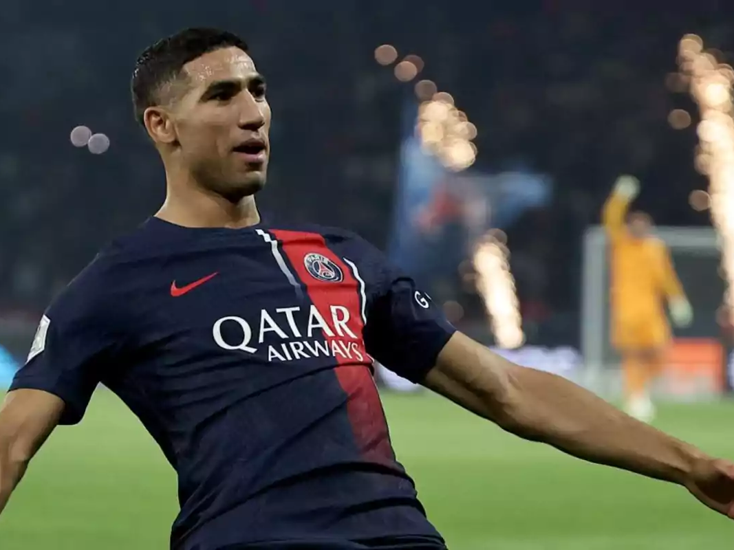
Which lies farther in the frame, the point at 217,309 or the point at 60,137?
the point at 60,137

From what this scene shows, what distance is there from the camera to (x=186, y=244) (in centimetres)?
289

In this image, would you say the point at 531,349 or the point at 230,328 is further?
the point at 531,349

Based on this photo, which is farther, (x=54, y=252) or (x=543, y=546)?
(x=54, y=252)

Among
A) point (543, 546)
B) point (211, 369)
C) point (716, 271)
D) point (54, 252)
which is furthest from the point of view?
point (54, 252)

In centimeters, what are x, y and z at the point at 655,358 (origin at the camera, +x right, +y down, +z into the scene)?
(264, 76, 1495)

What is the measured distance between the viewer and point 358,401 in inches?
110

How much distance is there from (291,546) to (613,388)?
608 inches

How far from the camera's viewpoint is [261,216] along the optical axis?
10.3 feet

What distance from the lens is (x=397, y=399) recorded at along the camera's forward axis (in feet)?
56.7

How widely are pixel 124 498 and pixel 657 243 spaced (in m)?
7.68

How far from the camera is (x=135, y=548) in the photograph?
6.16m

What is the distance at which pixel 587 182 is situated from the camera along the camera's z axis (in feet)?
88.8

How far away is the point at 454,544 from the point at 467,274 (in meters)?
18.7

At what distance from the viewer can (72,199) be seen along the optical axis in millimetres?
27294

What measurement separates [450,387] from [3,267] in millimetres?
23600

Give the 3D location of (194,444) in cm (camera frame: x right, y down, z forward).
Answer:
(-29, 28, 272)

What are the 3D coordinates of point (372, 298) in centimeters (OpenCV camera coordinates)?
(1, 4, 299)

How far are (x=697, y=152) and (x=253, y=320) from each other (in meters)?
25.5

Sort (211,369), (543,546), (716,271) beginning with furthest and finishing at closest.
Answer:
1. (716,271)
2. (543,546)
3. (211,369)

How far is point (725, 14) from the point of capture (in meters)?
28.9

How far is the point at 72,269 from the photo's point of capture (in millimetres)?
26341

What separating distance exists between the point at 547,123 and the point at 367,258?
2503cm
